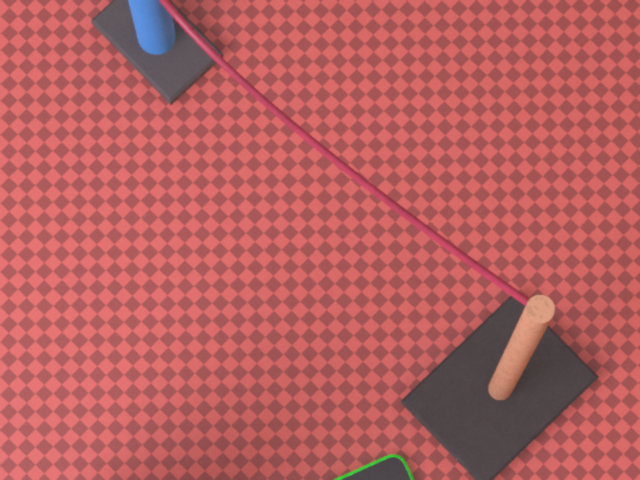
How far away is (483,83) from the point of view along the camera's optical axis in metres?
2.071

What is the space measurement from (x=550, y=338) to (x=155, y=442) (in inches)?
11.63

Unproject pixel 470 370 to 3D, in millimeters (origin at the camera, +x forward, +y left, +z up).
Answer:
(2017, -109, -94)

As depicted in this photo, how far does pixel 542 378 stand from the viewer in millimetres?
2016

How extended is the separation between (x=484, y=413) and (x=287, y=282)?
173 mm

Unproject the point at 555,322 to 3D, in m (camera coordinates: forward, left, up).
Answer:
(2.039, -0.172, -0.060)

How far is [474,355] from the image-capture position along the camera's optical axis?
2019 millimetres

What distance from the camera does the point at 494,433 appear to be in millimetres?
2009

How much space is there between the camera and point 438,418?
79.17 inches

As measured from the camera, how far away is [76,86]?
81.51 inches

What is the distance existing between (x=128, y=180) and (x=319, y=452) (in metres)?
0.245

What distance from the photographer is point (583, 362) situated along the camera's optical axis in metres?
2.020

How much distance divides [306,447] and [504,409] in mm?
146

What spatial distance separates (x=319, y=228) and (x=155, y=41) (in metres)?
0.182

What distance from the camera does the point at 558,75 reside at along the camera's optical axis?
6.800 feet

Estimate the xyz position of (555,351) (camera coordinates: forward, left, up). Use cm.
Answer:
(202.0, -17.0, -8.1)

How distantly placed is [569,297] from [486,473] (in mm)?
145

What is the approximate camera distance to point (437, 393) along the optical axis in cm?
201.4
